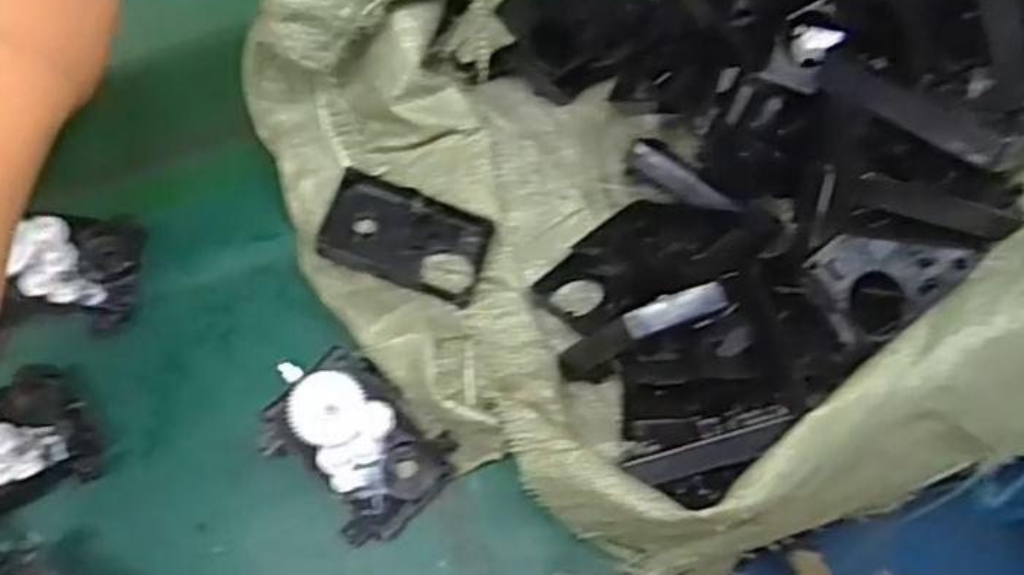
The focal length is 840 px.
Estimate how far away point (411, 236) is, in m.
0.509
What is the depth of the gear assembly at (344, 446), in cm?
48.3
